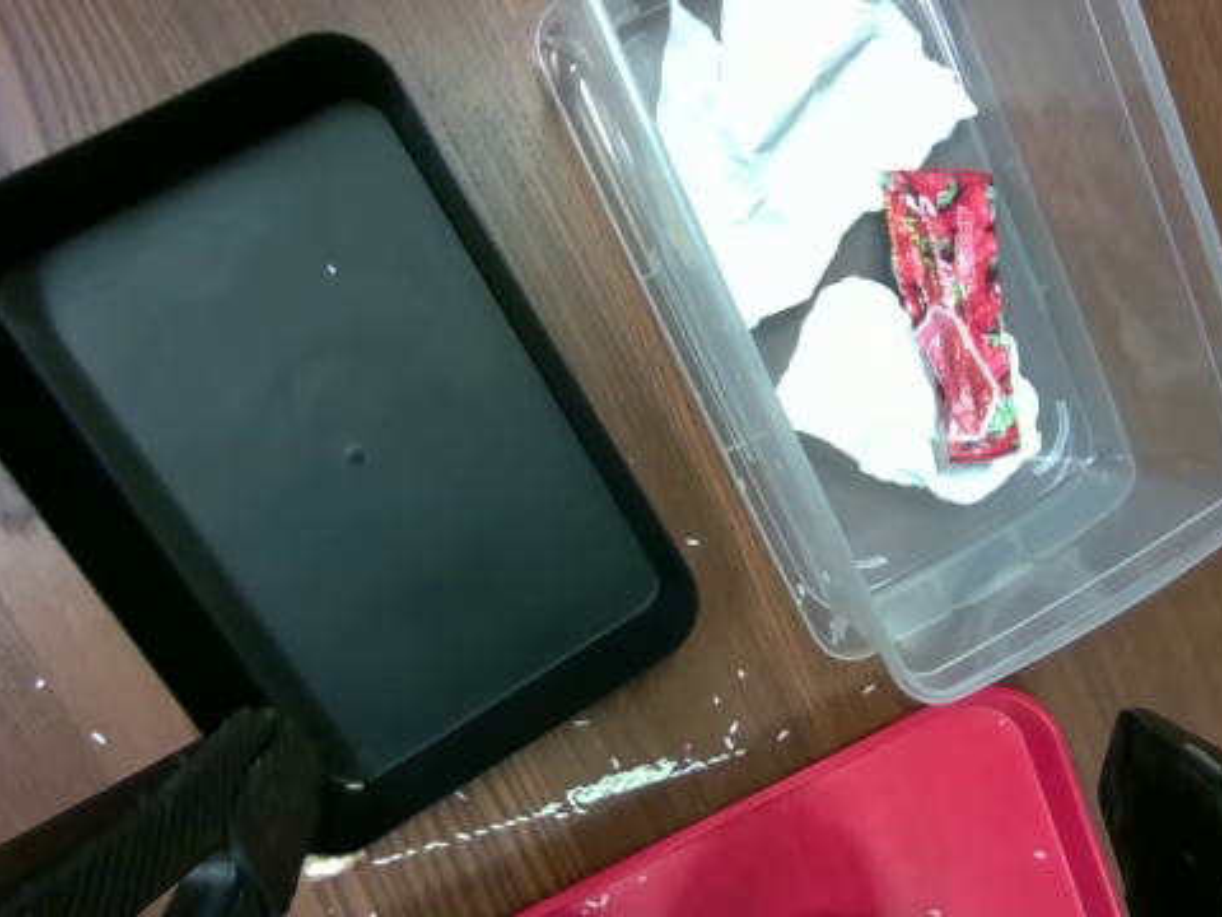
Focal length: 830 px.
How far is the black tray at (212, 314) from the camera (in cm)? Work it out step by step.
Actual size ≈ 28.3 cm
Opposite edges: (105, 134), (495, 758)
Size in the image = √((495 - 105)² + (758 - 134)²) = 736 px
Depth = focal length × actual size / size in the image = 830 × 28.3 / 736 = 31.9 cm
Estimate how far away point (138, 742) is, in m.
0.335
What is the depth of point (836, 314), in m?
0.368
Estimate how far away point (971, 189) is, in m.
0.384
